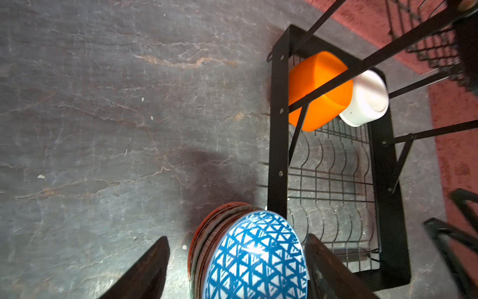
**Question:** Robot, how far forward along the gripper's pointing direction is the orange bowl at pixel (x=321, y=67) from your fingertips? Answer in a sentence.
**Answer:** In the pointing direction, the distance still to close between the jaws and the orange bowl at pixel (x=321, y=67) is 8.6 inches.

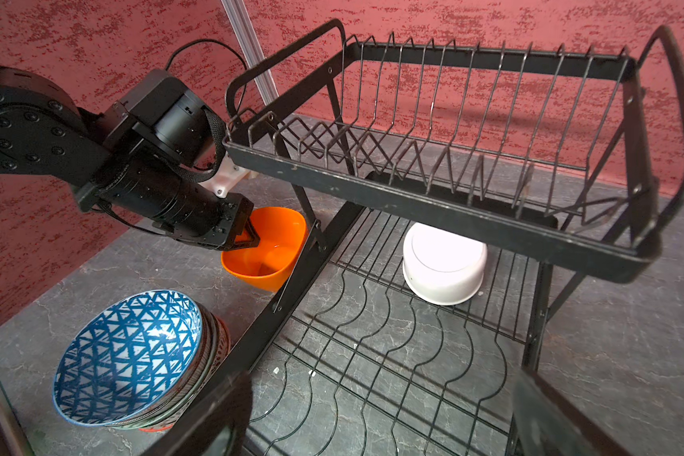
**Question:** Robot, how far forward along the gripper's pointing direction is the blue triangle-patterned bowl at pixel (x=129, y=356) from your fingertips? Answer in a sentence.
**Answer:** In the pointing direction, the distance still to close between the jaws and the blue triangle-patterned bowl at pixel (x=129, y=356) is 5.4 inches.

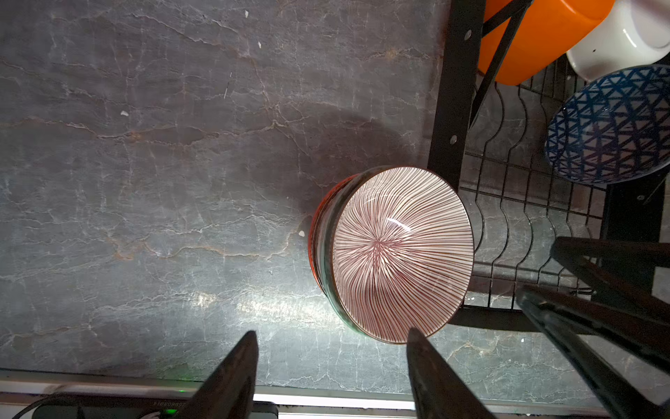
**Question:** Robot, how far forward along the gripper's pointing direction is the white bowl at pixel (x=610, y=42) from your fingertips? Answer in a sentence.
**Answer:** In the pointing direction, the distance still to close between the jaws and the white bowl at pixel (x=610, y=42) is 9.5 inches.

